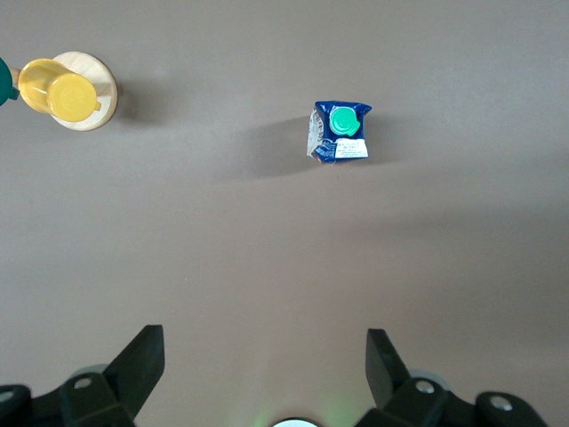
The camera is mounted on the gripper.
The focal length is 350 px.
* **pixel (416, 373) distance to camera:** 0.671 metres
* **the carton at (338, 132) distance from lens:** 0.402 metres
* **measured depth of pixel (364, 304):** 0.654 metres
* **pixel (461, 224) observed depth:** 0.619 metres
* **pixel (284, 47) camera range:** 0.574 metres
